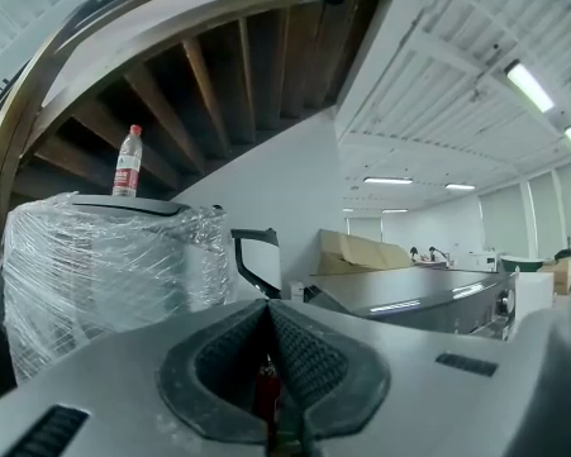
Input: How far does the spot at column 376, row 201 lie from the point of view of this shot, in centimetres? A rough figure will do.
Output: 509 centimetres
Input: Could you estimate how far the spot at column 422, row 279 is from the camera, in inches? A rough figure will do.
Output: 24 inches
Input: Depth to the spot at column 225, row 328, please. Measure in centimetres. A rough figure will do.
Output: 8 centimetres
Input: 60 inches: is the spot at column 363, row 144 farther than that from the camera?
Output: Yep
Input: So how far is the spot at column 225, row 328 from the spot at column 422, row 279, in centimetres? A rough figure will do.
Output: 74 centimetres
